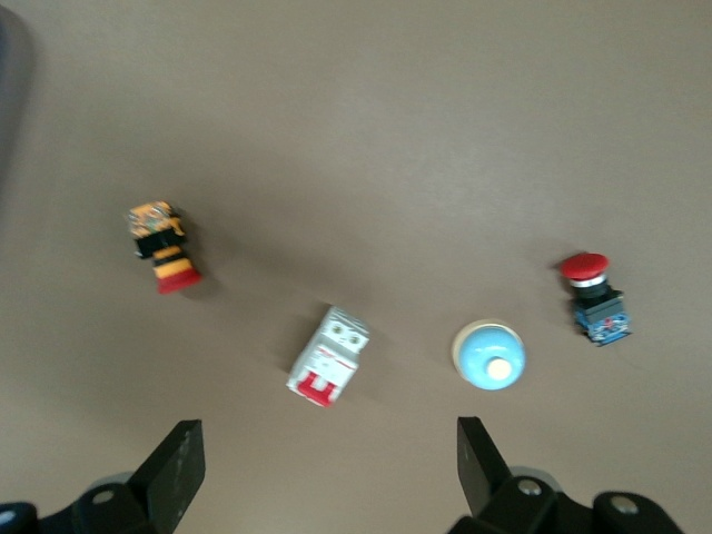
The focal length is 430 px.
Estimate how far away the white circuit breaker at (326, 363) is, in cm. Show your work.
True size ≈ 7.8 cm
Opposite edges: (306, 396), (355, 319)
Size in the image = √((355 − 306)² + (396 − 319)²) = 91 px
Distance = focal length × true size / size in the image = 430 × 7.8 / 91 = 36.9 cm
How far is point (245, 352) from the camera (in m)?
0.416
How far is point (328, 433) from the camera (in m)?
0.434
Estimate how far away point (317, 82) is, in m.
0.363
